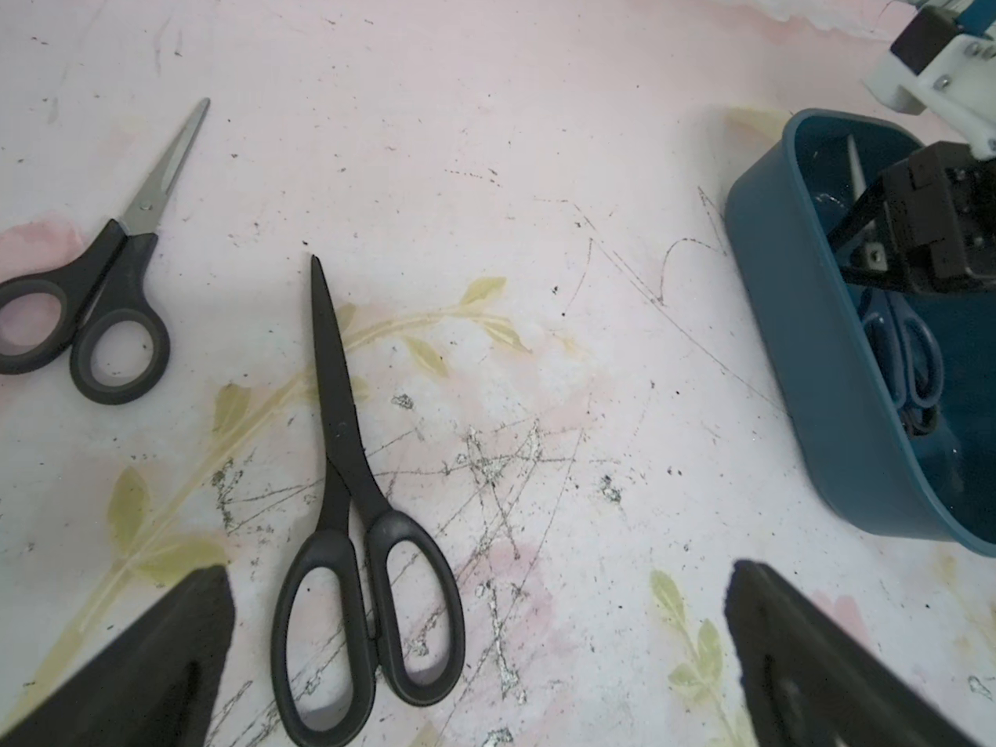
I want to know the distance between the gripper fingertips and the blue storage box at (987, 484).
396 millimetres.
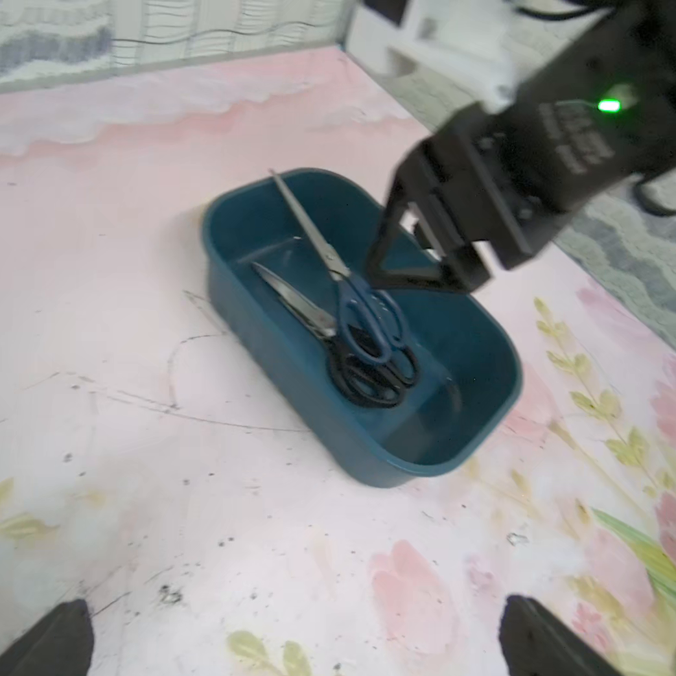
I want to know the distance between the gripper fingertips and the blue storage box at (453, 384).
315 millimetres.
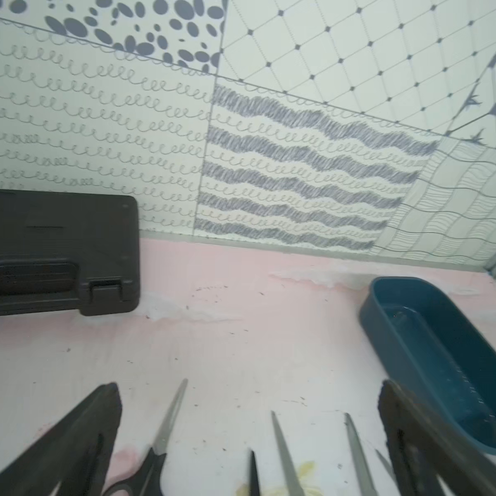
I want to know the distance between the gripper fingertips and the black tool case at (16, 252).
372 millimetres.
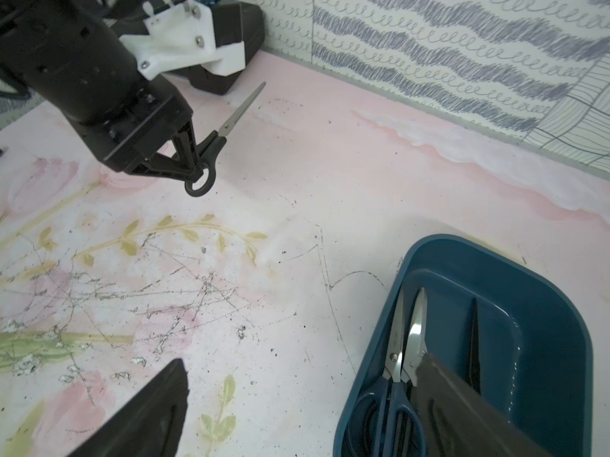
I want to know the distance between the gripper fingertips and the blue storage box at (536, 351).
301 millimetres.
